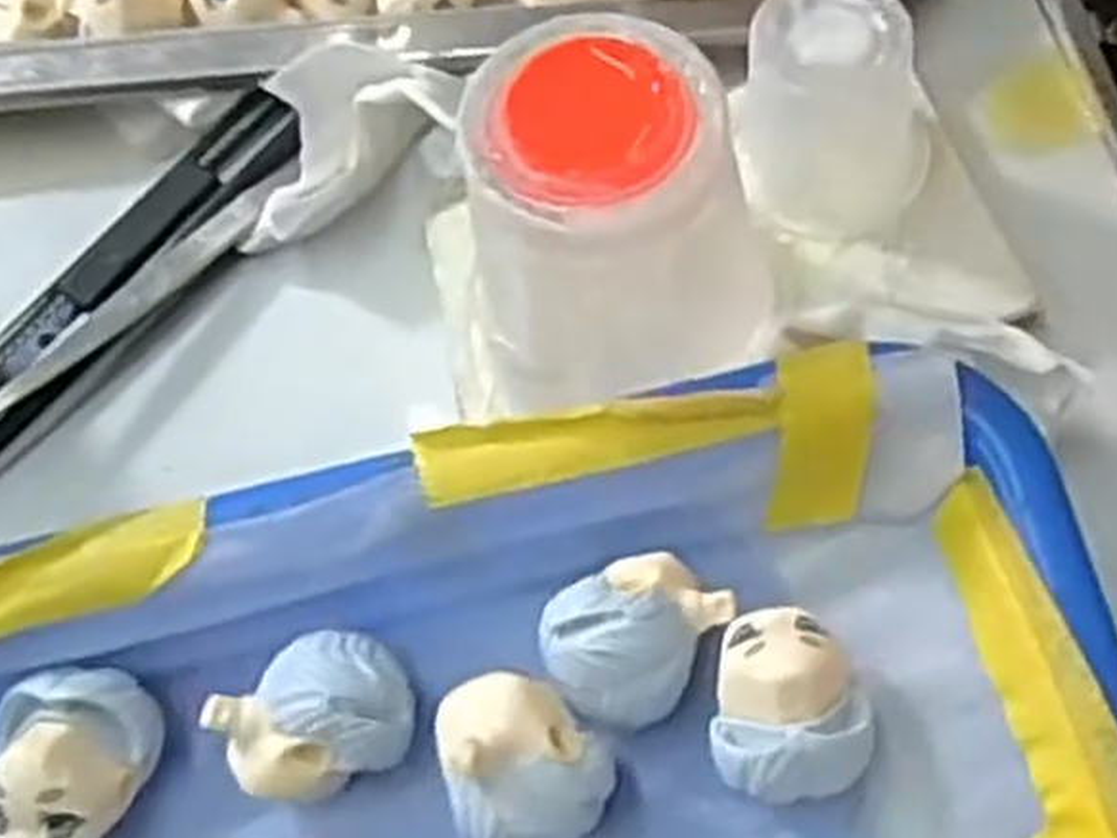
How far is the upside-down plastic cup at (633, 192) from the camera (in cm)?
23.1
